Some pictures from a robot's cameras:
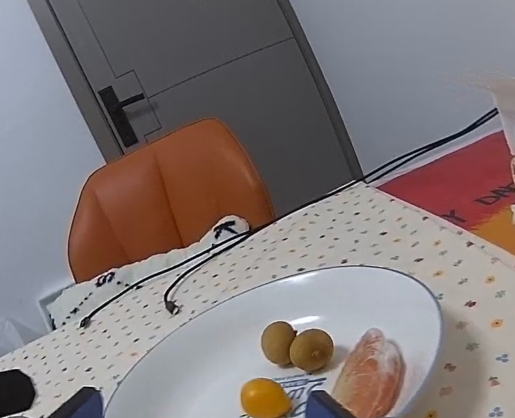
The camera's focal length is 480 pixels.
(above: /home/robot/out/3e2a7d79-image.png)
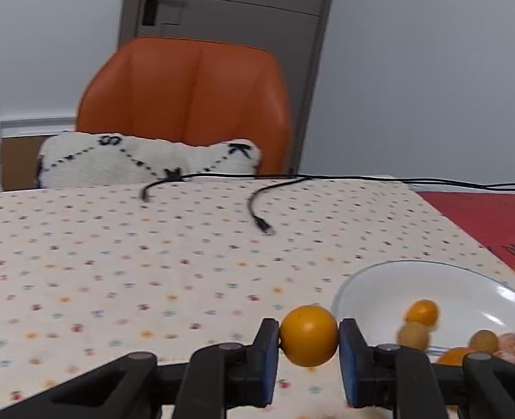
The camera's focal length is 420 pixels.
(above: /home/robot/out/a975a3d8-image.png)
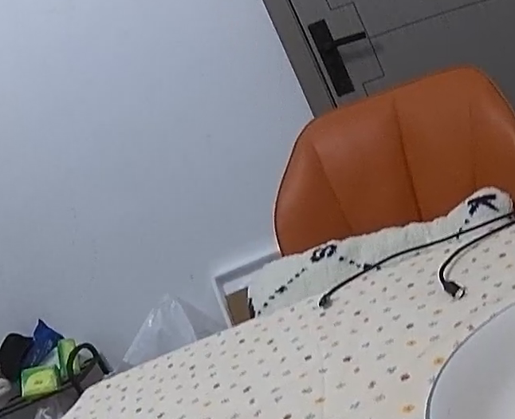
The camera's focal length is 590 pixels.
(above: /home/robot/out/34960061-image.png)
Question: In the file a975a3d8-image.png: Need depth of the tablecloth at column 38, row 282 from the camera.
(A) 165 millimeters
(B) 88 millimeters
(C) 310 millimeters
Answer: (C) 310 millimeters

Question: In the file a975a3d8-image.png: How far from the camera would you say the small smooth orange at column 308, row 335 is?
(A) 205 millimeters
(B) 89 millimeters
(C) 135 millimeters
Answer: (C) 135 millimeters

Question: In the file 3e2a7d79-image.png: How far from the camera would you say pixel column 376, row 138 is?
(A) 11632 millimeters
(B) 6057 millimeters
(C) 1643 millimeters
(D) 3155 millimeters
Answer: (C) 1643 millimeters

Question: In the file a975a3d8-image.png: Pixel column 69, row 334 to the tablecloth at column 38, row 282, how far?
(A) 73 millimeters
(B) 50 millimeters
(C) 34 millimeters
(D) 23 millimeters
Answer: (A) 73 millimeters

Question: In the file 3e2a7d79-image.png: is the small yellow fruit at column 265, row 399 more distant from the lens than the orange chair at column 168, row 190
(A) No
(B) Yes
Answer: (A) No

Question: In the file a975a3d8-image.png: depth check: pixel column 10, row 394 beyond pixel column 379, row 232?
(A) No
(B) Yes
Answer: (A) No

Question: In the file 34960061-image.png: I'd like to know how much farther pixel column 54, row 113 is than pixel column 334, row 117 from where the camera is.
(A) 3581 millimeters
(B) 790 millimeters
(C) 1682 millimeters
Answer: (B) 790 millimeters

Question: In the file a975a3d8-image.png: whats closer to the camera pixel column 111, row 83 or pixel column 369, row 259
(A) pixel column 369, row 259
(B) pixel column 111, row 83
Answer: (A) pixel column 369, row 259

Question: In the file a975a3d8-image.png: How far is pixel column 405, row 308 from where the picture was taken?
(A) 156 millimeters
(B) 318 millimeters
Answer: (B) 318 millimeters

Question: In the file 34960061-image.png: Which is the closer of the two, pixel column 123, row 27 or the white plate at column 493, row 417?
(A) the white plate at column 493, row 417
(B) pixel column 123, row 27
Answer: (A) the white plate at column 493, row 417

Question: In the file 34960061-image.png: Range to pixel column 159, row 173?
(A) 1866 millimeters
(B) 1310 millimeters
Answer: (A) 1866 millimeters

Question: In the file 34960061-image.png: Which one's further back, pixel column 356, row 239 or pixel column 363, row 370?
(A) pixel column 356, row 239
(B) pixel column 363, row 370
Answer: (A) pixel column 356, row 239

